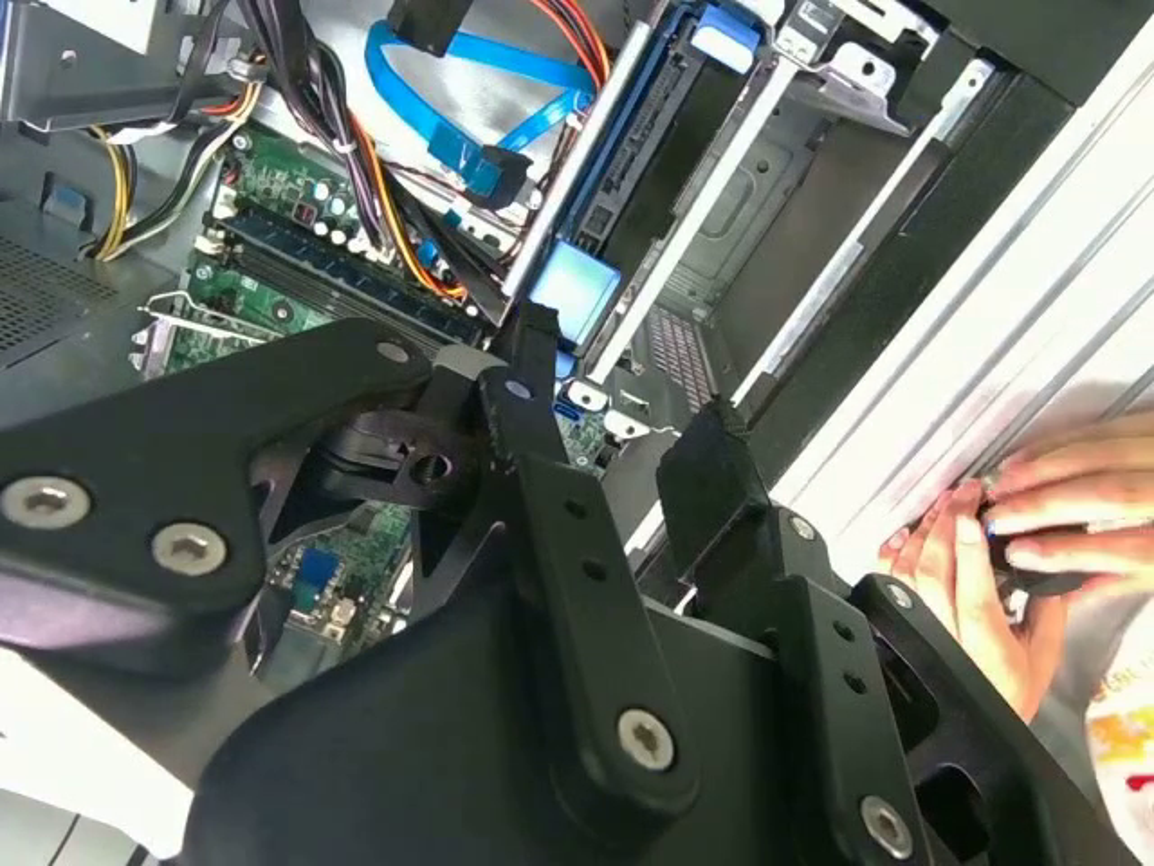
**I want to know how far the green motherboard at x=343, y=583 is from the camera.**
approx. 455 millimetres

